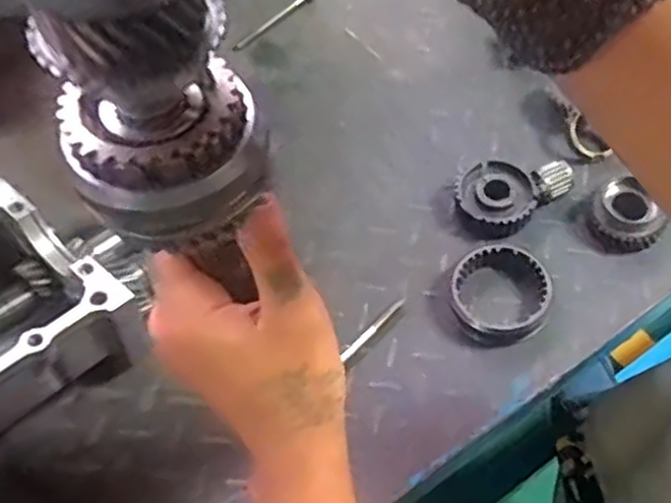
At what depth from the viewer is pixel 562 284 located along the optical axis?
22.49 inches

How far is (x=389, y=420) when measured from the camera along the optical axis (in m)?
0.521

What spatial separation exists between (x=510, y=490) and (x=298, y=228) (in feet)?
2.210

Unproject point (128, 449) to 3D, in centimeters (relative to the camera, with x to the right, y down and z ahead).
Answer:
(-14.1, 14.1, 52.9)

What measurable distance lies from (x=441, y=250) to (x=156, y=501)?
0.287m

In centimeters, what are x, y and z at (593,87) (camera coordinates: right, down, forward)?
(9.0, -5.6, 24.4)

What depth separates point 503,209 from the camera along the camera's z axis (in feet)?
1.947

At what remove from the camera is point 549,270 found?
0.576 meters

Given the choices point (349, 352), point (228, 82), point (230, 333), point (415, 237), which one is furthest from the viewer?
point (415, 237)

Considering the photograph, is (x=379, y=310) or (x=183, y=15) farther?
(x=379, y=310)

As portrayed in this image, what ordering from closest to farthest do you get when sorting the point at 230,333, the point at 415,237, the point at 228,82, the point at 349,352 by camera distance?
the point at 228,82, the point at 230,333, the point at 349,352, the point at 415,237

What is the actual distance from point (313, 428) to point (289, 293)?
6.9 centimetres

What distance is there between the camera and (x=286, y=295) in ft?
1.064

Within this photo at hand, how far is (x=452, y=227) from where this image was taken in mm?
613

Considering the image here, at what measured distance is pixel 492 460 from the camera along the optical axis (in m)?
1.094

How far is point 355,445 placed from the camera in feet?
1.669

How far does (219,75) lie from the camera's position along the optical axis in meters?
0.268

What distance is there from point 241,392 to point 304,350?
3.4 cm

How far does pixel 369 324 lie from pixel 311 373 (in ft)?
0.777

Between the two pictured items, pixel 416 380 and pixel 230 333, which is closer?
pixel 230 333

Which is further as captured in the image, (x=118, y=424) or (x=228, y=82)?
(x=118, y=424)

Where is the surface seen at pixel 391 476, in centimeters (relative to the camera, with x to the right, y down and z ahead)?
(4.0, 15.7, 49.3)

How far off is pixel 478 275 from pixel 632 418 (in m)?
0.300
